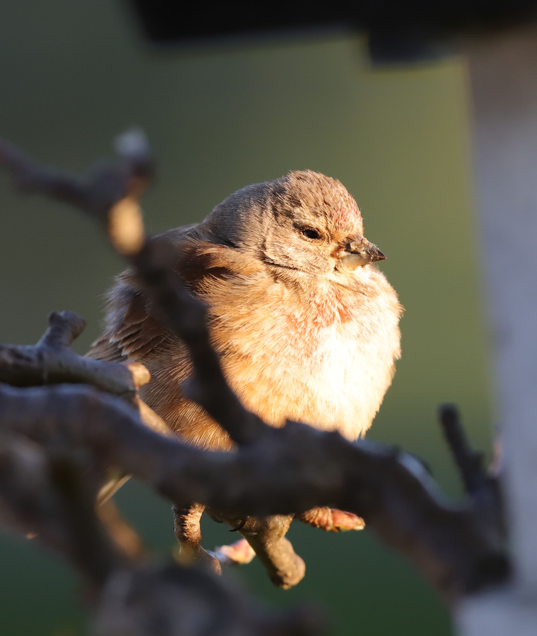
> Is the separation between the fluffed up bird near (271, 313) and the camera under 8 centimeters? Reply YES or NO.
NO
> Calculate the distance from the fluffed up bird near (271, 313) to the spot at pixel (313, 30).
8 centimeters
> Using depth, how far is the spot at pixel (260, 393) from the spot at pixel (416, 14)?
9 centimeters
